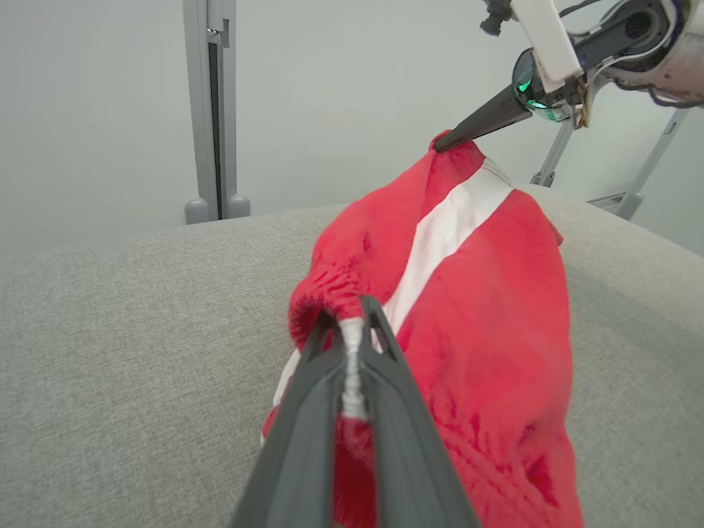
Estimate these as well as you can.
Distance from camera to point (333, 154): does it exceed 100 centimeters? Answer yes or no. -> no
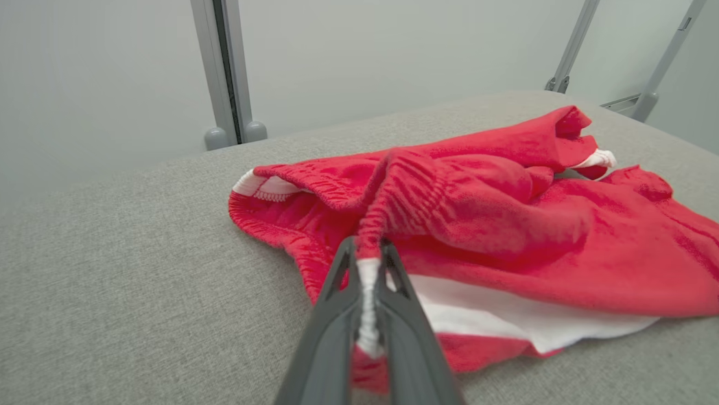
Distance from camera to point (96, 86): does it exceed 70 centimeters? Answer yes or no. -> no
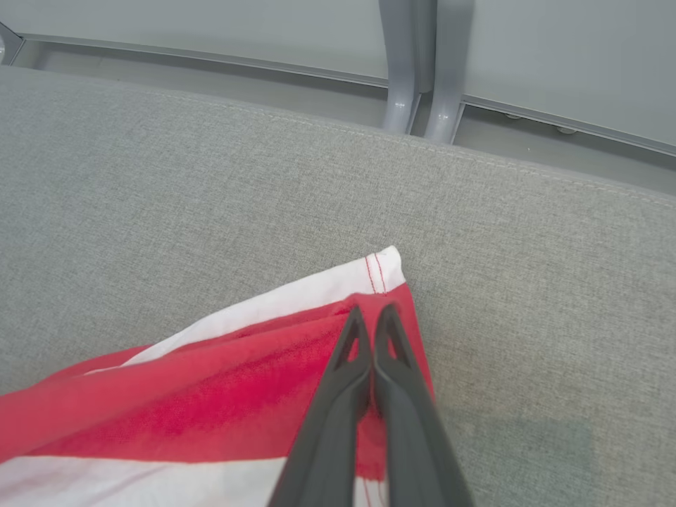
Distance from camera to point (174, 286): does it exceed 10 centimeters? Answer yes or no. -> yes
